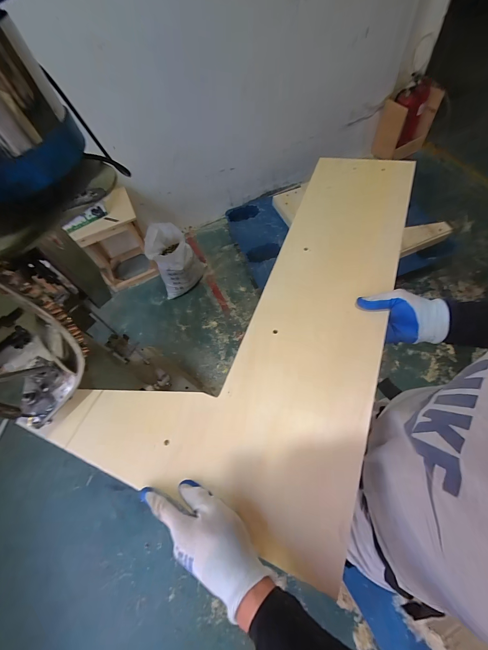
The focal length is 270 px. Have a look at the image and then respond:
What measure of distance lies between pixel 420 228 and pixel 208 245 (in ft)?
4.316

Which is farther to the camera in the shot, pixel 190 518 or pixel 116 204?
pixel 116 204

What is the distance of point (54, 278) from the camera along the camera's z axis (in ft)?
3.000

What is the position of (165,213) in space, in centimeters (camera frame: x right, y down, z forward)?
(-58.3, -82.4, 198.2)

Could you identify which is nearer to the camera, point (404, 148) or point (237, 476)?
point (237, 476)

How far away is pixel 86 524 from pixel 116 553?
0.723 feet

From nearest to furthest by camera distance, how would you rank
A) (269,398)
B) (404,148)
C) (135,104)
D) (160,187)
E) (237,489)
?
(237,489)
(269,398)
(135,104)
(160,187)
(404,148)

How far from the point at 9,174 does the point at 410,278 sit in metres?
1.832

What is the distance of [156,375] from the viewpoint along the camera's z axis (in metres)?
1.341

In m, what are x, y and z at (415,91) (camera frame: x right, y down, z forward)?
(1.178, -1.603, 1.836)

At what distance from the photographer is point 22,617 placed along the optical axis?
1121 millimetres

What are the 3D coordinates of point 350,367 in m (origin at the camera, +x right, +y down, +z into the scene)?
(0.169, 0.068, 0.426)

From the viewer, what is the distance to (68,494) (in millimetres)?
1382

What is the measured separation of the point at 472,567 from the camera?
19.2cm

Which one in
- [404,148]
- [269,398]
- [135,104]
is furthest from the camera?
[404,148]

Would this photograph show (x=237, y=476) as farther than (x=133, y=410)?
No

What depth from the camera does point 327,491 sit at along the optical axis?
0.352m

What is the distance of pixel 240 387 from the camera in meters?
0.427

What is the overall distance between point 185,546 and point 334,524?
18.0 centimetres

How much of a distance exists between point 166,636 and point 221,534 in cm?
129.5

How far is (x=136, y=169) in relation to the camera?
1604 millimetres

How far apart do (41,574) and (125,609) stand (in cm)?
43.2

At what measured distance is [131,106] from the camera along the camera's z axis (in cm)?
120.2
